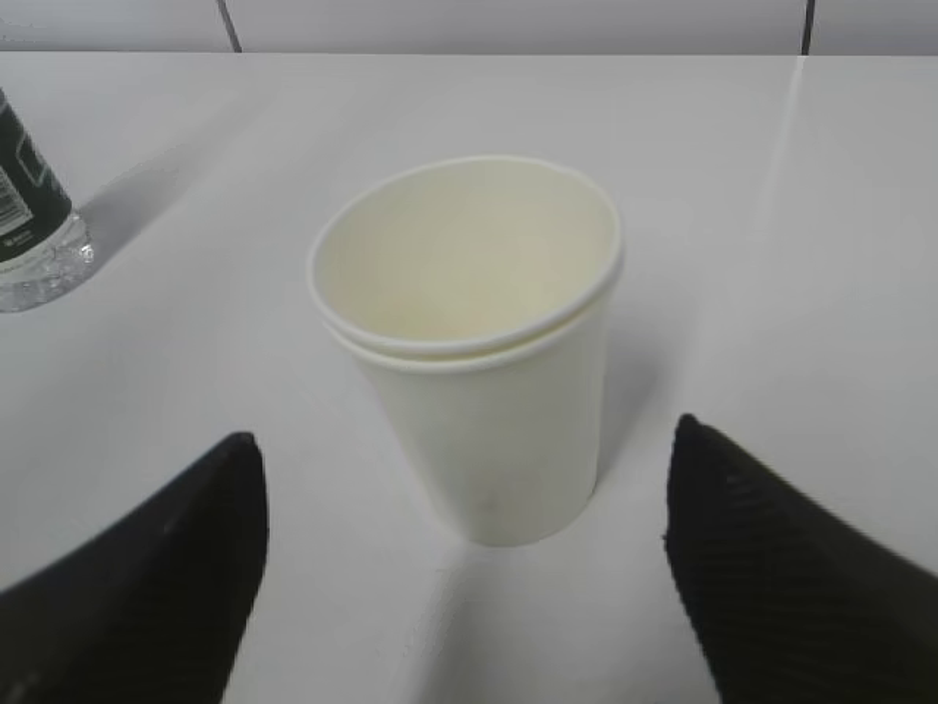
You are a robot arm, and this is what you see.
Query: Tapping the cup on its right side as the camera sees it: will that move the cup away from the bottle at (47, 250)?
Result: no
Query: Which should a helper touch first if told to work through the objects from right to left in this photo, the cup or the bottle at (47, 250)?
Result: the cup
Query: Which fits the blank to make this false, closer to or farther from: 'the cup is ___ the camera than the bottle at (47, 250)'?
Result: farther from
